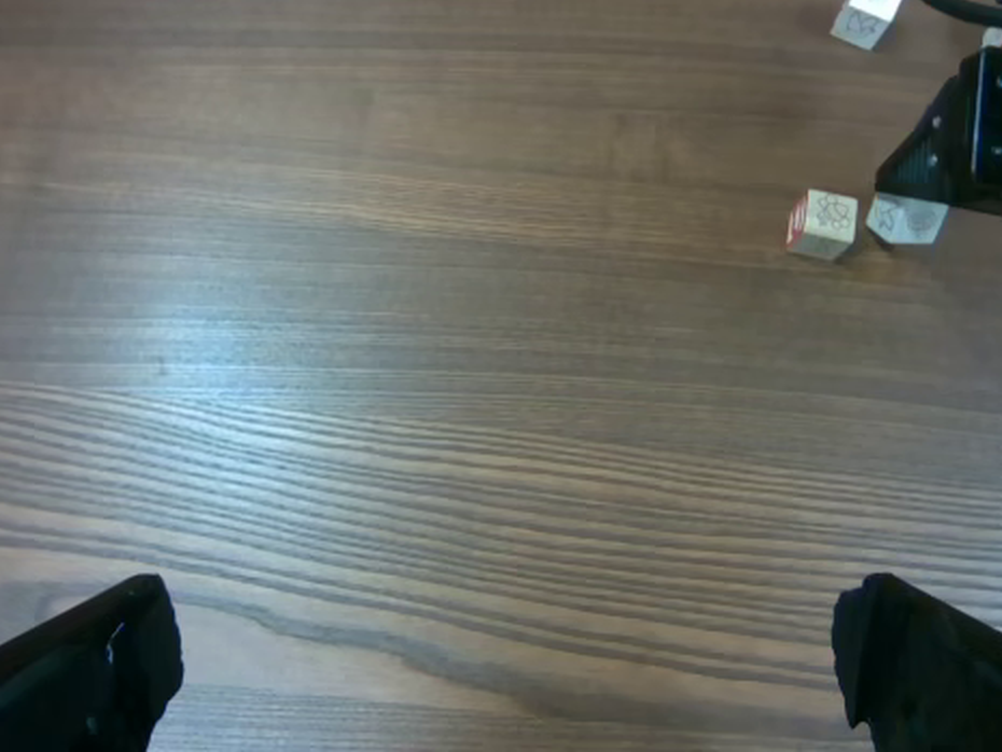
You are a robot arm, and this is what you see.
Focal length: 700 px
For my lab report, what is the width of the pale cube located at (822,235)? No need to be exact. Reply in plain English. The pale cube located at (822,235) measures 4 centimetres across.
Estimate the distance between the camera and the pale cube located at (822,235). No need to be exact. Reply in plain English. From where the picture was taken, the pale cube located at (822,235) is about 41 centimetres away.
